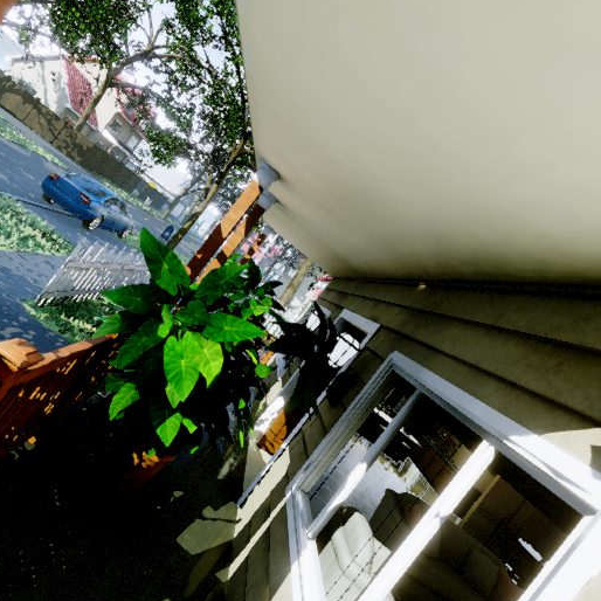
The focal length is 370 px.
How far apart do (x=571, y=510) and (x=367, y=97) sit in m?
1.70

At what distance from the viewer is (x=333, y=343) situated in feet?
8.33

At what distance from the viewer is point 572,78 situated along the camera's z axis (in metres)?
0.91

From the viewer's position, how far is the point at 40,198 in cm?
1180

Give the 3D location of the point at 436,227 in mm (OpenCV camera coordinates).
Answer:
(800, -432, 2213)

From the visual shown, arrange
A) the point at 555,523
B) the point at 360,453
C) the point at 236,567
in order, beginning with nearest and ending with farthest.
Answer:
the point at 555,523, the point at 236,567, the point at 360,453

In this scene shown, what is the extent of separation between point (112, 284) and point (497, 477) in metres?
9.71

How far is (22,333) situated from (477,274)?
5.01m

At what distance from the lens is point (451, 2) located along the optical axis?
3.09 ft

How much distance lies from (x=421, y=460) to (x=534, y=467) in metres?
12.0

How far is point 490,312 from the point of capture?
86.2 inches

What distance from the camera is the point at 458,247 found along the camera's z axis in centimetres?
225

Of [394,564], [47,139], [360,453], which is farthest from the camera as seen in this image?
[47,139]

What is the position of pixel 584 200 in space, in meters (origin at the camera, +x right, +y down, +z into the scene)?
(0.93, -0.33, 1.24)

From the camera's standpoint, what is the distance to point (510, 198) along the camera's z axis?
4.89 feet

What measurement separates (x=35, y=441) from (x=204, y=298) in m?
1.69

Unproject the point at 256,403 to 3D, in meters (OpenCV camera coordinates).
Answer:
(-0.74, 1.73, 6.28)

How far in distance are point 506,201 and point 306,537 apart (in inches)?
85.6

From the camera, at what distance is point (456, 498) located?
63.4 inches

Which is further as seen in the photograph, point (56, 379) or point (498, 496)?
point (498, 496)

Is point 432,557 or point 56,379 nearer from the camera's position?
point 56,379

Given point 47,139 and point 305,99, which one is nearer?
point 305,99

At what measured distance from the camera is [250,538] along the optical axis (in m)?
2.93
